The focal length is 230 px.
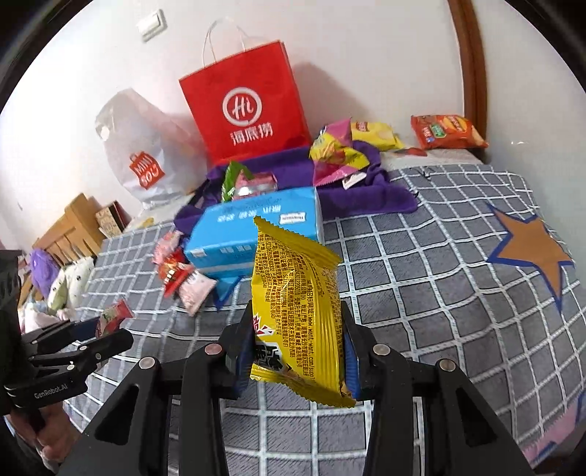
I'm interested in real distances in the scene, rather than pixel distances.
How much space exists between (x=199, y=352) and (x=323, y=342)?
1.86 inches

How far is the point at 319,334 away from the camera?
0.083 metres

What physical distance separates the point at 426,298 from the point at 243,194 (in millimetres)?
283

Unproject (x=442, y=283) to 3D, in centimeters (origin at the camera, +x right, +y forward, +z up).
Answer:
(14.3, 18.9, -3.4)

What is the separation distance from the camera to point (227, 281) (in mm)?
262

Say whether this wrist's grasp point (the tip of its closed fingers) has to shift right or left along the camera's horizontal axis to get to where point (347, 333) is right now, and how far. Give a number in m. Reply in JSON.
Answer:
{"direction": "right", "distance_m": 0.019}

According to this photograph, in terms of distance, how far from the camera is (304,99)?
1.507 ft

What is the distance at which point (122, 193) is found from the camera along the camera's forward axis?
663 millimetres

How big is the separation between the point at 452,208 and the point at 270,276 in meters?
0.287

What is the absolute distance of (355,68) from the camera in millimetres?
393

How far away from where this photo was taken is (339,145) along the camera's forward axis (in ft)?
0.972

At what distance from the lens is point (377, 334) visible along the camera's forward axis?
0.569ft

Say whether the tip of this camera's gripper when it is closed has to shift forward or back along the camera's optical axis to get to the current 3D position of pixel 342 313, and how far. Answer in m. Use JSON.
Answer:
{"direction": "back", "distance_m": 0.032}

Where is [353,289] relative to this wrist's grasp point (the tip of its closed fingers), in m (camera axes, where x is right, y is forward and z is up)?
(0.053, 0.085, -0.003)

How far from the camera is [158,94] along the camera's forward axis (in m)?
0.424

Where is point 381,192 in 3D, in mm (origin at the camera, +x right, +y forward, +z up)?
(106, 266, 72)

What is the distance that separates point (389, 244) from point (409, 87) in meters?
0.461

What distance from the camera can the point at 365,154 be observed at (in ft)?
1.160

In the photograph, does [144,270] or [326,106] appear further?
[326,106]

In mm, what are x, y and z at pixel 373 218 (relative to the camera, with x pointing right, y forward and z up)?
(98, 281, 41)

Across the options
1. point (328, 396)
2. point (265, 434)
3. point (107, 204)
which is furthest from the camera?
point (107, 204)

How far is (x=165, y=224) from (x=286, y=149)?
0.951 ft

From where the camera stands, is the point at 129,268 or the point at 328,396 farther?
the point at 129,268

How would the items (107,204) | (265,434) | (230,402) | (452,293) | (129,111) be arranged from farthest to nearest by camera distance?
(107,204) → (129,111) → (452,293) → (230,402) → (265,434)

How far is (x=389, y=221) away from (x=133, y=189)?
0.590m

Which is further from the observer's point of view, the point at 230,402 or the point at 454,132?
the point at 454,132

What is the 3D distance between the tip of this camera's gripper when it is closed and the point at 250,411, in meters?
0.106
